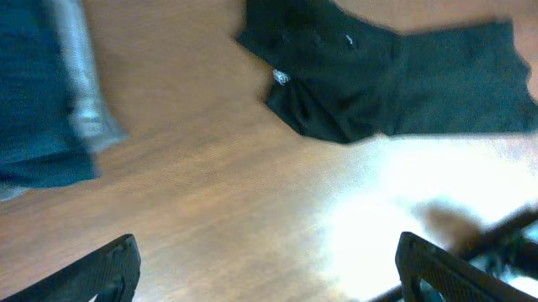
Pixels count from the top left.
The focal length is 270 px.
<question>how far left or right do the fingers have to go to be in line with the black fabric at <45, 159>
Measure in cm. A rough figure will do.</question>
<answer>left 21</answer>
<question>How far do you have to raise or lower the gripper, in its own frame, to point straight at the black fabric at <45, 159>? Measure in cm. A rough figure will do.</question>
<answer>down 5</answer>
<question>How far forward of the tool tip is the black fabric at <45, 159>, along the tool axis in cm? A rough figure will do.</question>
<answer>15</answer>
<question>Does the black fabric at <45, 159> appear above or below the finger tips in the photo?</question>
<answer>above</answer>
